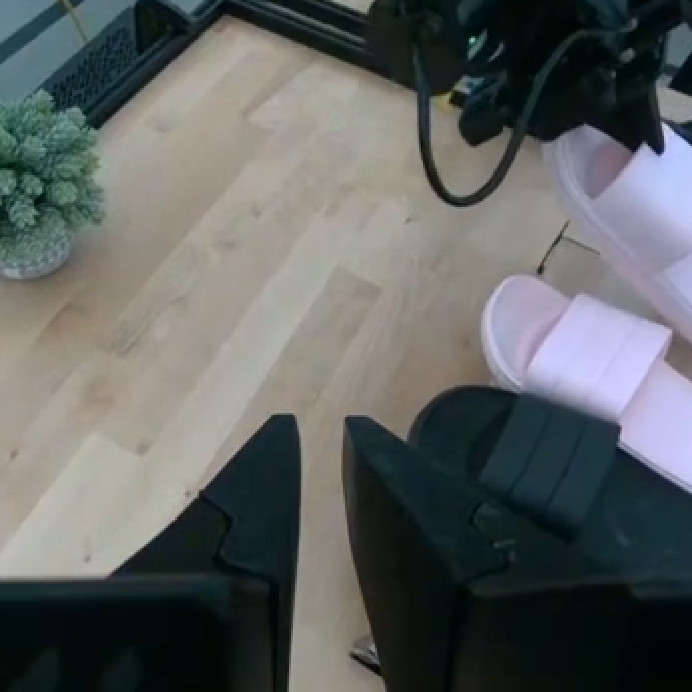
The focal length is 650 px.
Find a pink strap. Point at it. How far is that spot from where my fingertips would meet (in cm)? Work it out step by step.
Where the fingertips would meet: at (328, 450), depth ~ 11.0 cm
Pink strap: at (604, 348), depth ~ 47.4 cm
Forward = object depth - fingertip depth = 47.4 - 11.0 = 36.4 cm
Right of the fingertips ~ 23.7 cm
Down from the fingertips ~ -1.1 cm
Distance = sqrt(forward**2 + right**2 + down**2) = sqrt(36.4**2 + 23.7**2 + (-1.1)**2) = 43.4 cm
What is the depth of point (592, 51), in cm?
34.8
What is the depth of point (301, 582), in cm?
46.5
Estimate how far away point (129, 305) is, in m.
0.578
